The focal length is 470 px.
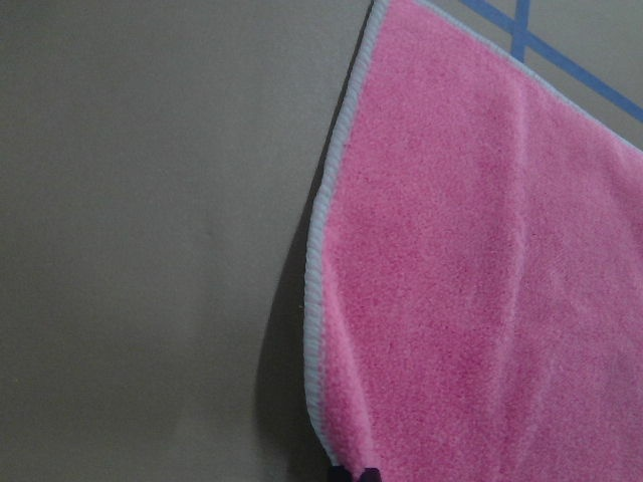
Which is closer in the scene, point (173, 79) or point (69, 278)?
point (69, 278)

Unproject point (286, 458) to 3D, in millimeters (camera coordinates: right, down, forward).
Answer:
(-12, 77, 168)

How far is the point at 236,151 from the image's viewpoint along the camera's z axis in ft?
0.582

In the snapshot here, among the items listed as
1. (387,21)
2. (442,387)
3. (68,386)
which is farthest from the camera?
(387,21)

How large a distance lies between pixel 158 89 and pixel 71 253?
0.065 metres

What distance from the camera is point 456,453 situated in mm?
193

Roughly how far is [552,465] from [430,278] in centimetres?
10.8

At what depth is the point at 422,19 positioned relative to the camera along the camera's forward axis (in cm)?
22.5

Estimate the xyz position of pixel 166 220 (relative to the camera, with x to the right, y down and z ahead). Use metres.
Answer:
(-0.054, -0.008, 0.163)

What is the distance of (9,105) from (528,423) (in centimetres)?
24.1

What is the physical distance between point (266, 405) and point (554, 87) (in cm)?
23.2

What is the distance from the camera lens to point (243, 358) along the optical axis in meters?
0.167

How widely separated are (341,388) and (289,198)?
7.4 centimetres

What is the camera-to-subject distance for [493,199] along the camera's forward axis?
0.224m

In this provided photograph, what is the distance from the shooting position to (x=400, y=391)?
0.186 m

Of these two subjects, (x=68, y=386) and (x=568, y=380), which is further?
(x=568, y=380)

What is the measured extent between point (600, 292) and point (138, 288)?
230 mm

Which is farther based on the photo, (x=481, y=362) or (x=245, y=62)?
(x=481, y=362)

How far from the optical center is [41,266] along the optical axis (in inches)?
5.69

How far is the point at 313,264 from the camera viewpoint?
0.583 feet

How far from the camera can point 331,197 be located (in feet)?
0.618

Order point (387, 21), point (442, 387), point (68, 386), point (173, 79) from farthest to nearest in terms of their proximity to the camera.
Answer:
point (387, 21) > point (442, 387) > point (173, 79) > point (68, 386)

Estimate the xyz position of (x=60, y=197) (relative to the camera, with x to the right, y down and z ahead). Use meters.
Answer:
(-0.084, -0.015, 0.150)
